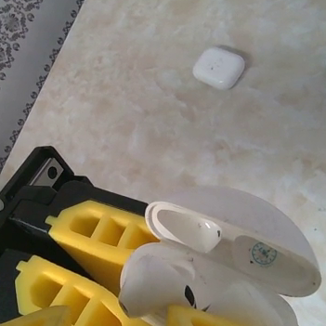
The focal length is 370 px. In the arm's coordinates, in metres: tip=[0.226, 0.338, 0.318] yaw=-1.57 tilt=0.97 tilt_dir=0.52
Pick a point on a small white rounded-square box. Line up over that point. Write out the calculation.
Small white rounded-square box: at (220, 67)
Going straight down, the gripper lands at: (137, 322)
Gap right in the image: about -0.052 m (measured parallel to the ground, though from here the point appears right of the landing spot)
Gap up in the image: about 0.280 m
Image right, in the arm's axes = (cos(yaw), sin(yaw)) = (cos(-1.57), sin(-1.57)) = (0.001, -1.000)
Image up, in the arm's axes = (-sin(yaw), cos(yaw)) = (1.000, 0.001)
Move = gap right * image right + gap up * image up = -0.052 * (0.001, -1.000) + 0.280 * (1.000, 0.001) = (0.280, 0.052) m
Goal = tip + move = (0.226, 0.338) + (0.280, 0.052) = (0.506, 0.390) m
Distance to move = sqrt(0.280^2 + 0.052^2) = 0.285 m
Already lined up (within 0.02 m)? 0.285 >= 0.02, so no
